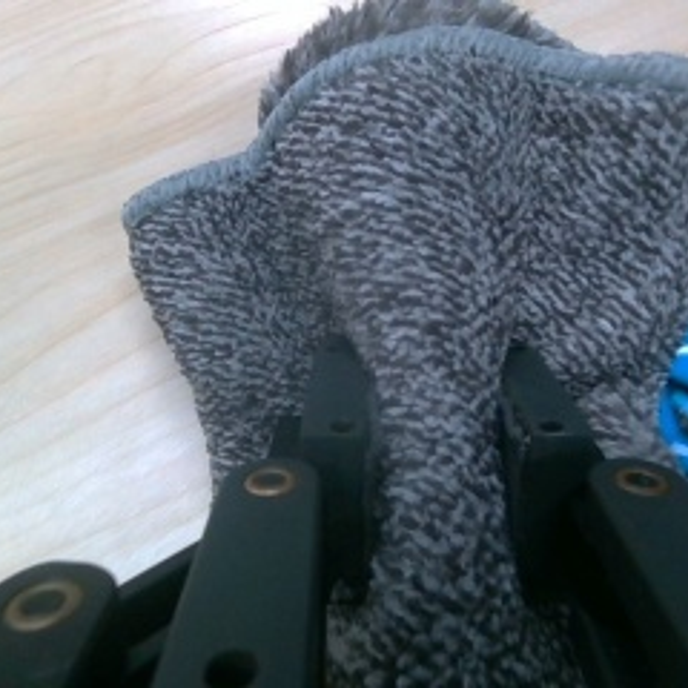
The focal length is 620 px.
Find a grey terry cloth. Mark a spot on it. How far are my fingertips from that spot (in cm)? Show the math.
Where the fingertips would meet: at (414, 385), depth ≈ 11.4 cm
Grey terry cloth: at (460, 207), depth ≈ 8.3 cm
Ahead = object depth − fingertip depth = 8.3 − 11.4 = -3.1 cm
Right of the fingertips ≈ 0.4 cm
Down from the fingertips ≈ -2.6 cm
Total distance = √(ahead² + right² + down²) = √((-3.1)² + 0.4² + (-2.6)²) = 4.1 cm
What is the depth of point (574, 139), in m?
0.088
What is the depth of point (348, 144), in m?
0.085
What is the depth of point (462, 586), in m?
0.070
